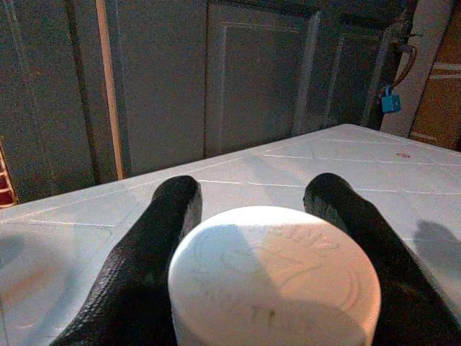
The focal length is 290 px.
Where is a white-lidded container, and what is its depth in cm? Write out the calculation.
Position in the image: (274, 277)
Opposite edges: (168, 276), (377, 276)
Apparent size = 377 - 168 = 209 px
True size ≈ 4.1 cm
Distance = focal length * true size / apparent size = 290 * 4.1 / 209 = 5.7 cm
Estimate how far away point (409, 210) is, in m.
0.358
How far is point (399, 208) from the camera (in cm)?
36.2
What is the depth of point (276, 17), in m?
0.476
